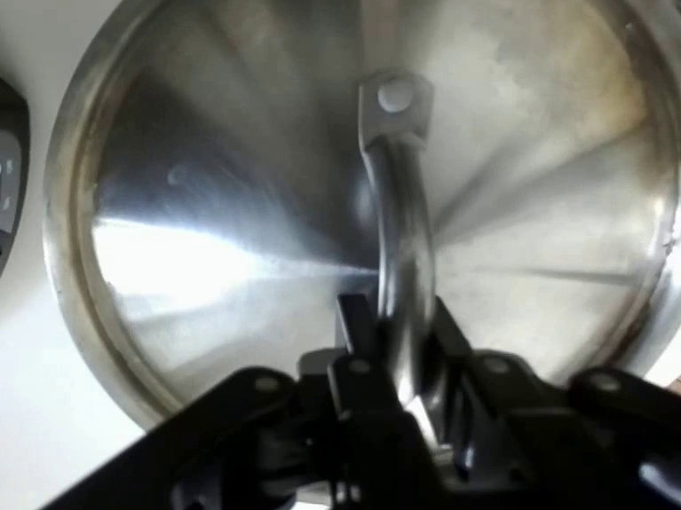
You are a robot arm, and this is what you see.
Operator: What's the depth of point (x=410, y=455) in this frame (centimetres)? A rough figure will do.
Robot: About 9cm from the camera.
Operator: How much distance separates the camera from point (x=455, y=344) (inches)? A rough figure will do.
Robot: Approximately 6in.
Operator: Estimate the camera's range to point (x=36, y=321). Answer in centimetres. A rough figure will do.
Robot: Roughly 25cm from the viewpoint.
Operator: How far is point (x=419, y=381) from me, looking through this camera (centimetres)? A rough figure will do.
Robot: Approximately 15cm.
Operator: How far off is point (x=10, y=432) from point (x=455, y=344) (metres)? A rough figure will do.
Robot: Straight line: 0.22m.
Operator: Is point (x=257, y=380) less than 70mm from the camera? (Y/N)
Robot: N
